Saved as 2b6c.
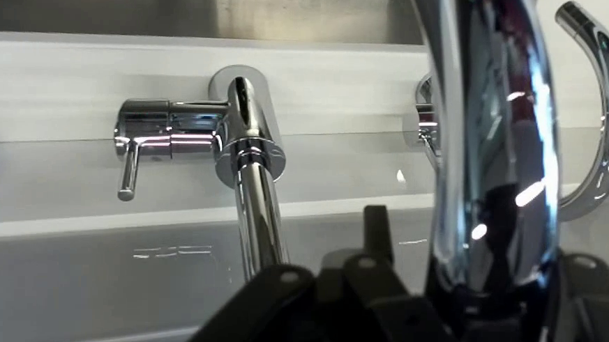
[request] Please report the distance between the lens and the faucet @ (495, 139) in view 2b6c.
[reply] 0.114 m
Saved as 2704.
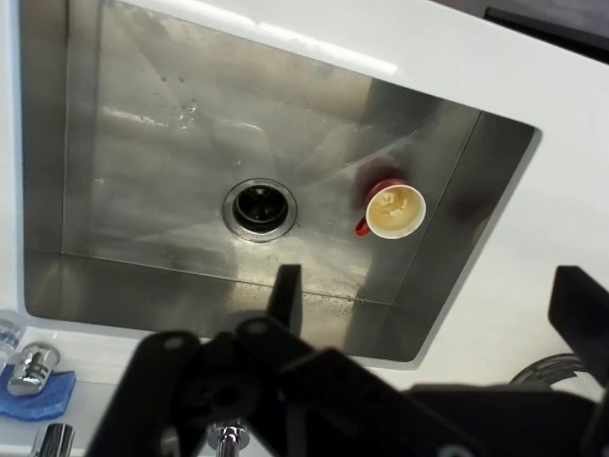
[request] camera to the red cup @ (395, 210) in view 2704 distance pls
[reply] 0.734 m
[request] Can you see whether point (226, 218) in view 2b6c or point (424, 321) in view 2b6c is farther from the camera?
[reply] point (226, 218) in view 2b6c
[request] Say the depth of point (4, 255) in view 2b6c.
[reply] 0.379 m
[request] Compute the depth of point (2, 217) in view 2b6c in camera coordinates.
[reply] 0.393 m
